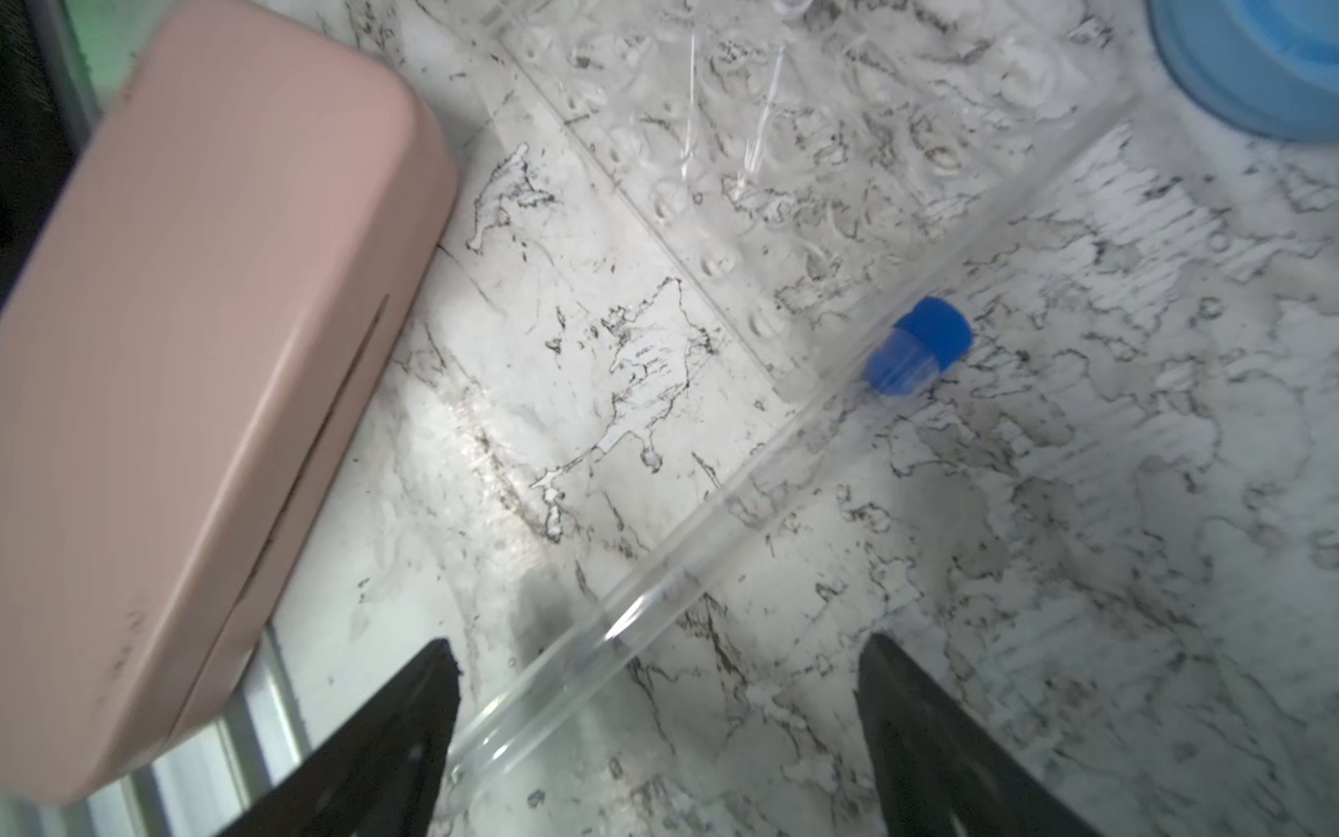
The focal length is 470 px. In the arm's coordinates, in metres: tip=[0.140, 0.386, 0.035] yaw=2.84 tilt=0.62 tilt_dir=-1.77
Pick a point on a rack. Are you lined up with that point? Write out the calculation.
Rack: pixel (725, 181)
Spot straight below the gripper: (651, 634)
Offset right in the image ≈ 0.022 m
Offset up in the image ≈ 0.108 m
Image right, in the arm's axes = (cos(yaw), sin(yaw)) = (cos(2.84), sin(2.84)) = (-0.955, 0.297)
Image up, in the arm's axes = (-sin(yaw), cos(yaw)) = (-0.297, -0.955)
Move = offset right × image right + offset up × image up = 0.022 × (-0.955, 0.297) + 0.108 × (-0.297, -0.955) = (-0.053, -0.097) m
Target = tip + move = (0.140, 0.386) + (-0.053, -0.097) = (0.087, 0.289) m
Distance to move = √((-0.053)² + (-0.097)²) = 0.111 m
Lined up (within 0.02 m)? 0.111 ≥ 0.02, so no
